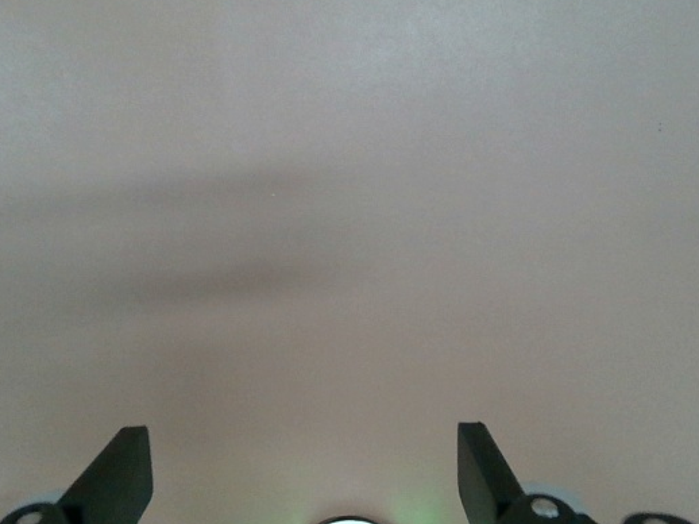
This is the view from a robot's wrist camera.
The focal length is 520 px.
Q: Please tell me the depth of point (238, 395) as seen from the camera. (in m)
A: 0.663
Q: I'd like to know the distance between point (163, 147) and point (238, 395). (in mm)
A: 316
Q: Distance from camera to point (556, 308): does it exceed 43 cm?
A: Yep.
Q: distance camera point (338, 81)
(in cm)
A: 54.3
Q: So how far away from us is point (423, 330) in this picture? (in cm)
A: 64.0
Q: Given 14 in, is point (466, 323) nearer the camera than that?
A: Nope.
